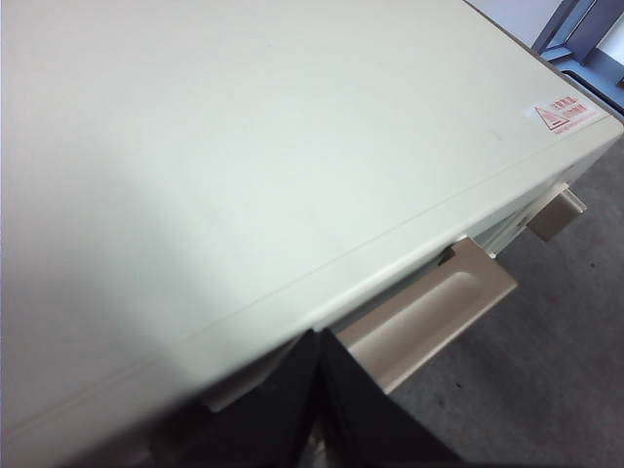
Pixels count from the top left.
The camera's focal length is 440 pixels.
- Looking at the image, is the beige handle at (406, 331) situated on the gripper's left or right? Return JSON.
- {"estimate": "right"}
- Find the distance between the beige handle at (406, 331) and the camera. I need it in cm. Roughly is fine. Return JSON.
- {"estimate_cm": 14}
